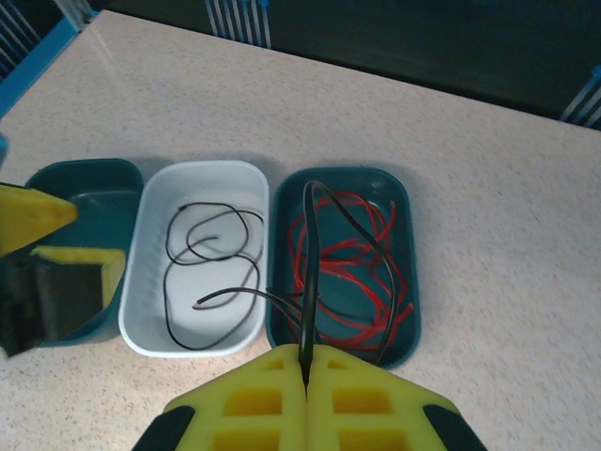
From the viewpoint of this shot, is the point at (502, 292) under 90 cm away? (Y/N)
Y

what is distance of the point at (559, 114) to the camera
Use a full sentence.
The camera depth at the point at (559, 114) is 56.0 cm.

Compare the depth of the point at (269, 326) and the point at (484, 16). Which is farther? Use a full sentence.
Of the point at (269, 326) and the point at (484, 16), the one with the larger depth is the point at (484, 16).

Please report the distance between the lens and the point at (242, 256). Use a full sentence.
The depth of the point at (242, 256) is 48.5 cm.

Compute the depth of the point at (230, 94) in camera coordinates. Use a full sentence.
The point at (230, 94) appears at a camera distance of 62.0 cm.

